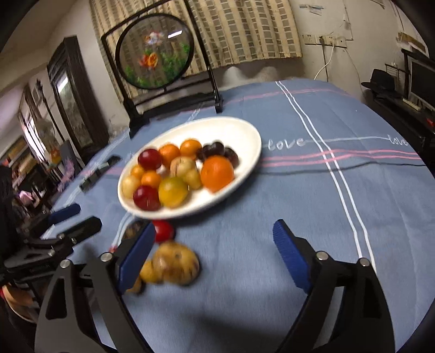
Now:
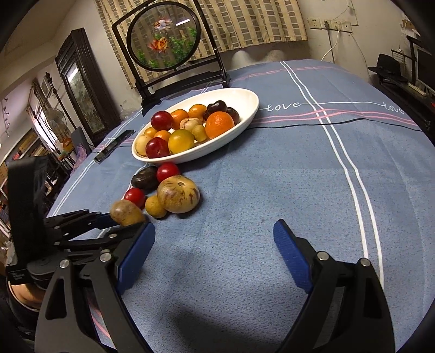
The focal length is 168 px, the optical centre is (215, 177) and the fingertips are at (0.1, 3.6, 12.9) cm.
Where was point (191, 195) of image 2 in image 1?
[191, 271]
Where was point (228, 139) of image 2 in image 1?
[228, 193]
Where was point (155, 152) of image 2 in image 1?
[143, 203]
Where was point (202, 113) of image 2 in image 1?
[196, 150]
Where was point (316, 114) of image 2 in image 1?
[323, 156]
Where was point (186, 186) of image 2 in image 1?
[185, 259]
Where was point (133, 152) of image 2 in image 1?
[119, 195]
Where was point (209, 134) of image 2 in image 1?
[204, 183]
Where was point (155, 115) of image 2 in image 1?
[143, 153]
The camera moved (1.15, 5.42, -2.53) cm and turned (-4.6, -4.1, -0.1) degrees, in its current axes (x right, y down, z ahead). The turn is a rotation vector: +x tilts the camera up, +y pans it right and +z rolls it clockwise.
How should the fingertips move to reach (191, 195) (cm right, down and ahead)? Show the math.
Same point in image 1: (191, 271)
Lens distortion: too large to triangulate
Depth ≈ 16.3 cm
Right of the camera = (x − centre x) × depth / focal length = (191 − 215) × 16.3 / 168 = -2.3 cm
Down from the camera = (y − centre y) × depth / focal length = (195 − 177) × 16.3 / 168 = 1.7 cm
Offset = (right, down, depth) − fingertips = (-2.3, 1.7, 16.3) − (0.1, 3.6, 12.9) = (-2.4, -1.9, 3.4) cm
Between the fingers? no
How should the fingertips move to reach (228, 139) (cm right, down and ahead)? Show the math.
Same point in image 1: (228, 193)
Lens distortion: small
With the camera's turn undone = (228, 193) rotated by (4.6, 4.1, 0.1) degrees = (240, 180)
Shift in y = 180 − 139 = 41 px
Pixels from centre = 180 − 177 = 3 px
Depth = (focal length × move down − pixels from centre × move ahead) / shift = (168 × 5.42 − 3 × (-2.53)) / 41 = (910.56 − (-7.59)) / 41 = 918.15 / 41 = 22.4 cm
Right of the camera = (x − centre x) × depth / focal length = (228 − 215) × 22.4 / 168 = 1.7 cm
Down from the camera = (y − centre y) × depth / focal length = (139 − 177) × 22.4 / 168 = -5.1 cm
Offset = (right, down, depth) − fingertips = (1.7, -5.1, 22.4) − (0.1, 3.6, 12.9) = (1.6, -8.7, 9.5) cm
Between the fingers? no
